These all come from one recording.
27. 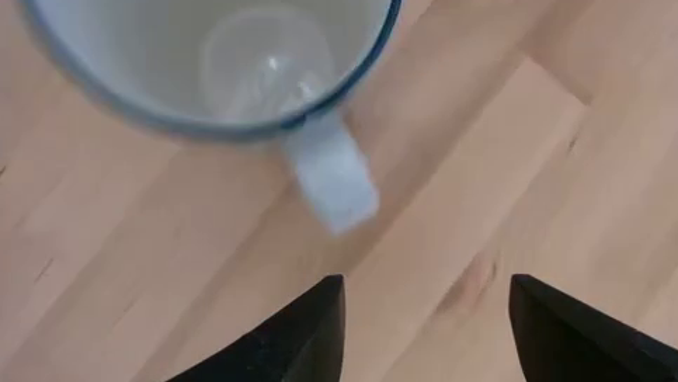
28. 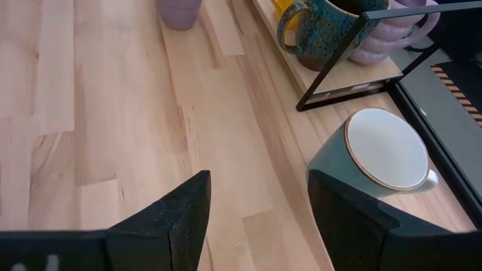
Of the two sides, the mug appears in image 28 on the right.
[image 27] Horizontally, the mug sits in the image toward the left.
